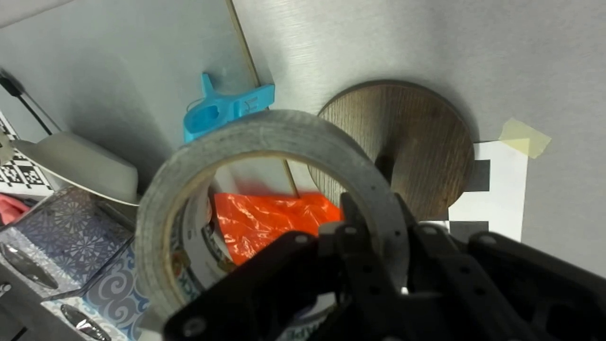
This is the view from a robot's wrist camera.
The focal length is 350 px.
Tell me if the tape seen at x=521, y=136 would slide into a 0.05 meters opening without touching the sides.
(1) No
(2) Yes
2
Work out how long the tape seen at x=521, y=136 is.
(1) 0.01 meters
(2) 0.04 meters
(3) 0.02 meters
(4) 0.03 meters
2
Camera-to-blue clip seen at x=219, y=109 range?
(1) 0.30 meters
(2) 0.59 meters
1
